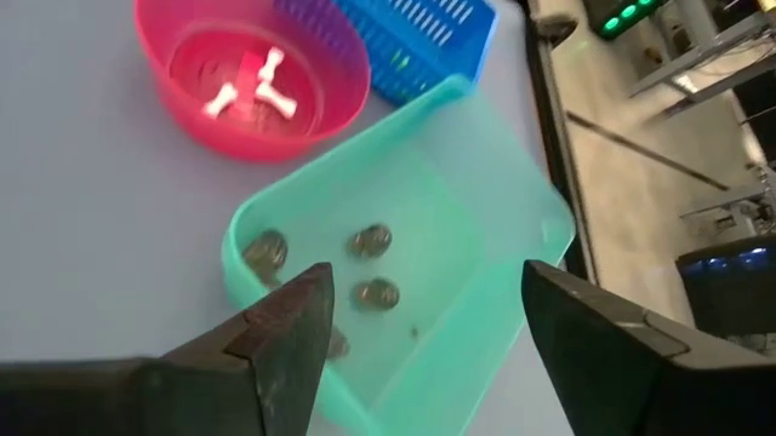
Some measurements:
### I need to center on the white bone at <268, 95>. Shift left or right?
Left

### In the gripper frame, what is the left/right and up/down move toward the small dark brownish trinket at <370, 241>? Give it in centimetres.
Left: 2.0 centimetres, down: 3.7 centimetres

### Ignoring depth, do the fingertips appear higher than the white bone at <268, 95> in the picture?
No

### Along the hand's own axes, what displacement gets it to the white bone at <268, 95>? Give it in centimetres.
Left: 8.1 centimetres, up: 4.2 centimetres, forward: 14.6 centimetres

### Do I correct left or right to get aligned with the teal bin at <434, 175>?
Right

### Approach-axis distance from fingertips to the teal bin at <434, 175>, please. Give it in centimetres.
18.9 centimetres

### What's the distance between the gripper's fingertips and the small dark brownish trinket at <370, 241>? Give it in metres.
0.118 metres

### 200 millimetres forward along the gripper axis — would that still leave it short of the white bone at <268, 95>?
No

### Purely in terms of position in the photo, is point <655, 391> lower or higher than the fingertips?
Lower

